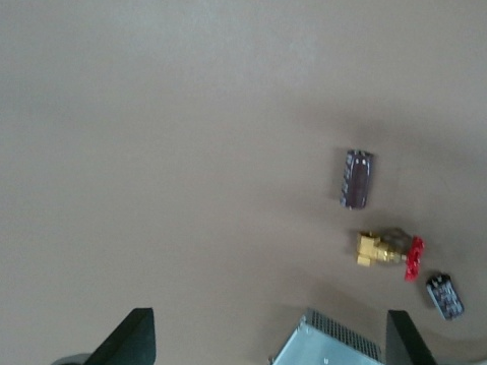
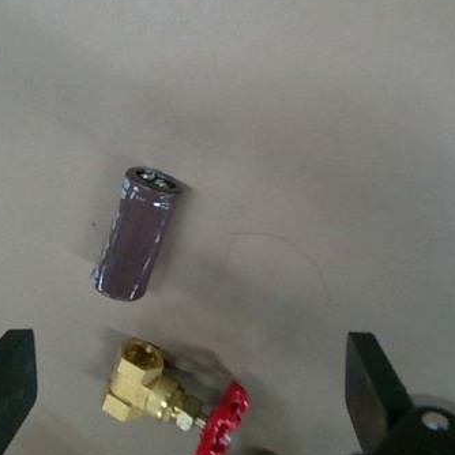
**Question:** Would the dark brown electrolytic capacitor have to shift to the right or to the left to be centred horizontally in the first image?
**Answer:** Left

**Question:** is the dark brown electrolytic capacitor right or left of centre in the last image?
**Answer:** Left

